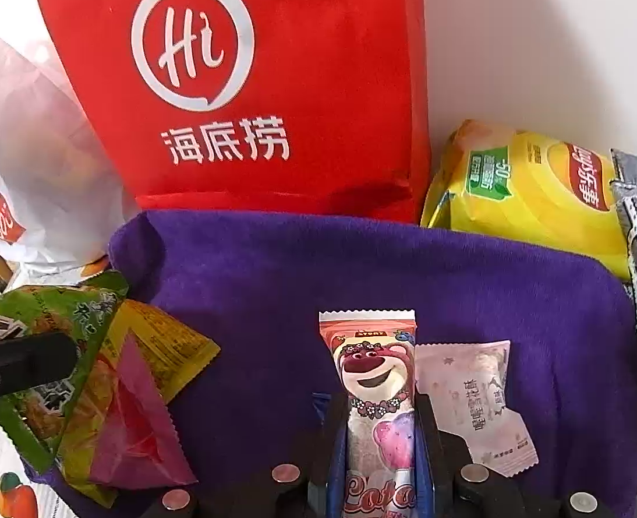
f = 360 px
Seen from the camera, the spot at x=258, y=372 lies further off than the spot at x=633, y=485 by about eleven centimetres.
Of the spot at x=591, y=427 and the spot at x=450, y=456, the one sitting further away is the spot at x=591, y=427.
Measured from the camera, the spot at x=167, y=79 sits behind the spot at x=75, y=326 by six centimetres.
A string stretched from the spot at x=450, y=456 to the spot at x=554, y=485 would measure nine centimetres.
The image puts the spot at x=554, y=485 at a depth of eleven centimetres.
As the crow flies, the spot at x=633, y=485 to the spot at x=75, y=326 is twenty-three centimetres.
